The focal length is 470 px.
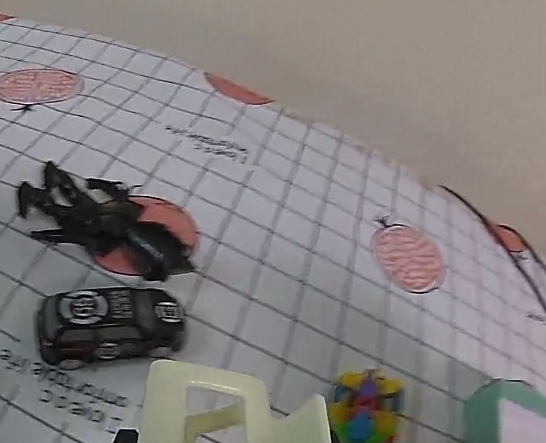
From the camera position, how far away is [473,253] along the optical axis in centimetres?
39.0

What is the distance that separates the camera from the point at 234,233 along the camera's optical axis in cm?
29.6

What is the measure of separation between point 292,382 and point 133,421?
8.7 centimetres

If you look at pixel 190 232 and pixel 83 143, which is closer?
pixel 190 232

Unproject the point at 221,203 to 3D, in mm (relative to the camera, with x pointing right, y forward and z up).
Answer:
(-34, 311, 12)

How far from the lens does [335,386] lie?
244mm

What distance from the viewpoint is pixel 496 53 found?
387mm

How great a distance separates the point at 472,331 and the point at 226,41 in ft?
1.131

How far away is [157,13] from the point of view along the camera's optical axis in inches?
17.02

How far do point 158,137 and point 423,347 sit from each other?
24.1 centimetres

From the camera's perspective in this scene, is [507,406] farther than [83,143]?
No

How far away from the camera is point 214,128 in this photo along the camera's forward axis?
0.366m

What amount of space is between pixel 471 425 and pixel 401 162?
0.959 ft

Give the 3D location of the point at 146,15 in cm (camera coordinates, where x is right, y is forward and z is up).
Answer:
(-12.1, 43.4, 21.9)

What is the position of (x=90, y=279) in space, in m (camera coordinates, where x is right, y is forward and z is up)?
(-0.098, 0.235, -0.029)

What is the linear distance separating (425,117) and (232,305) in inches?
11.97

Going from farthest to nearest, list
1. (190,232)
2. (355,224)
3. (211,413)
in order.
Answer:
(355,224)
(190,232)
(211,413)

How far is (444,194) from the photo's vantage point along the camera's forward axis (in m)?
0.435

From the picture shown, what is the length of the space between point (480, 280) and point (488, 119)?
171 mm

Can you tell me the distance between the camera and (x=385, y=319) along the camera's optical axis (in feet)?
0.962

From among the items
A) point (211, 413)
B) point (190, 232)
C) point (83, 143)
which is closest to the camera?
point (211, 413)

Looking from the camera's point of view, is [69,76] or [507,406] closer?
[507,406]

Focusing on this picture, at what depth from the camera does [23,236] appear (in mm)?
238
